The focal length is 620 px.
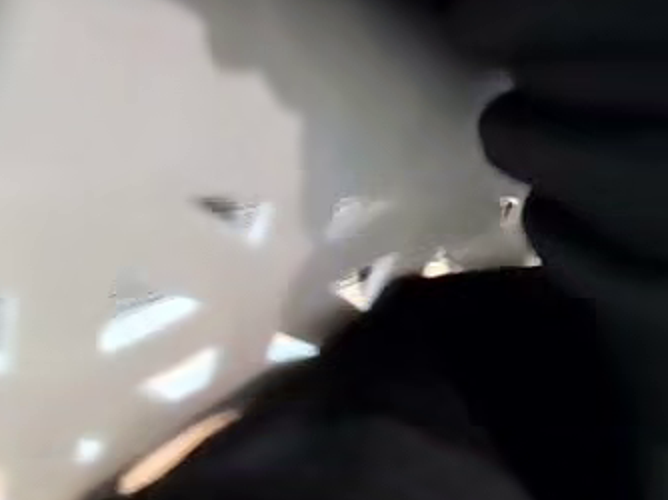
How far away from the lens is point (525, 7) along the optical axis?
0.059m

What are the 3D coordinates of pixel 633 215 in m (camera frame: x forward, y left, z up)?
(0.063, -0.030, 0.003)

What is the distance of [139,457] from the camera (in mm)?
96

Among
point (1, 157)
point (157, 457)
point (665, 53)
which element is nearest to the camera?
point (665, 53)

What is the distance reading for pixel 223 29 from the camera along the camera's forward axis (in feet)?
0.242

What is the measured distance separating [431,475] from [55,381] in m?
0.053

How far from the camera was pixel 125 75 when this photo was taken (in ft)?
0.245

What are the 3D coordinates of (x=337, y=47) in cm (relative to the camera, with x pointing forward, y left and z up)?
(8.1, -0.1, 2.5)

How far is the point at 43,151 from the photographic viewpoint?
0.075 m

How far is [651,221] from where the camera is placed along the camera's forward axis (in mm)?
62

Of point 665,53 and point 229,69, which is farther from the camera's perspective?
point 229,69

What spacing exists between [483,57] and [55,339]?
64 mm

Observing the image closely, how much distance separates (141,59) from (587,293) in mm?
59

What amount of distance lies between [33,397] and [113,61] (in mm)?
44

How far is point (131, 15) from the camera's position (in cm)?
6.9

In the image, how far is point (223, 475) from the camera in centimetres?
8.7

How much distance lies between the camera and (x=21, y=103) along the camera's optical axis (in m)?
0.072

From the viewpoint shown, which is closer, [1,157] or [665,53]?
[665,53]

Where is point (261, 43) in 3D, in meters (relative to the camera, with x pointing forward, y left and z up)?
(0.077, 0.009, 0.024)

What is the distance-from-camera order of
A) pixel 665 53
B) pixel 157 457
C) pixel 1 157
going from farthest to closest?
pixel 157 457
pixel 1 157
pixel 665 53

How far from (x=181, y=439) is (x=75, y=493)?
0.017 metres

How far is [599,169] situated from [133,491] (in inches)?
3.04
